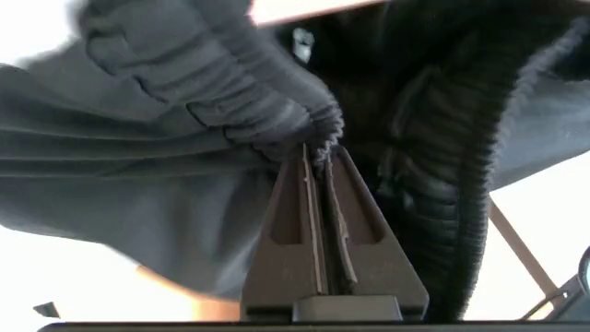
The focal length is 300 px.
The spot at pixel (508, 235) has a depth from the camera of 1.3 meters.
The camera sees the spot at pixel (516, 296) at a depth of 1.3 meters.
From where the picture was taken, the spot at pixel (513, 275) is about 1.3 meters away.
